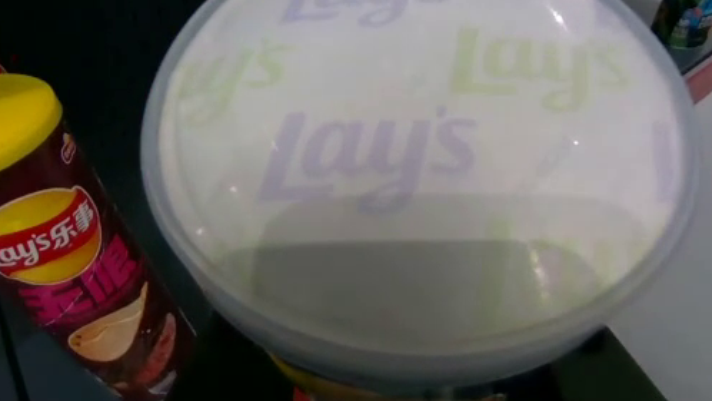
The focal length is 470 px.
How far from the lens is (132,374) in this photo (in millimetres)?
269

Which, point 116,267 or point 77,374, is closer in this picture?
point 116,267

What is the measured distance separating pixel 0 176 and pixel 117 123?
1.040 ft

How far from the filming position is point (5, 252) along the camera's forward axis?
0.19 meters

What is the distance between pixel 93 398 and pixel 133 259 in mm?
144

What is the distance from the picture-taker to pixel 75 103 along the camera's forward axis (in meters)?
0.44

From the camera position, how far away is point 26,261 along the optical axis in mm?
195

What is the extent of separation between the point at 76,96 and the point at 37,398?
266mm

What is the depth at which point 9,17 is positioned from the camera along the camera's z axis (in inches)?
14.93

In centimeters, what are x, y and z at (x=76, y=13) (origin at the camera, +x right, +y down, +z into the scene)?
(-23.8, -15.9, 40.5)

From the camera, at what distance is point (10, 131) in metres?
0.18

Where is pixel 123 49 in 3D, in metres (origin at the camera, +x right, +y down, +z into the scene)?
(-0.215, -0.139, 0.439)

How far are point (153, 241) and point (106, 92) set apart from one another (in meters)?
0.16

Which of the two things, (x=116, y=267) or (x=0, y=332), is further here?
(x=0, y=332)

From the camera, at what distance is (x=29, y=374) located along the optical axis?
12.95 inches

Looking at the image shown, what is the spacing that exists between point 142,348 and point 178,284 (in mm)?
113

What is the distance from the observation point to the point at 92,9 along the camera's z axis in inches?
16.14

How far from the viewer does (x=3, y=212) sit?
0.18 m

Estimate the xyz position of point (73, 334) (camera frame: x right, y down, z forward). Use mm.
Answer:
(-144, 68, 233)
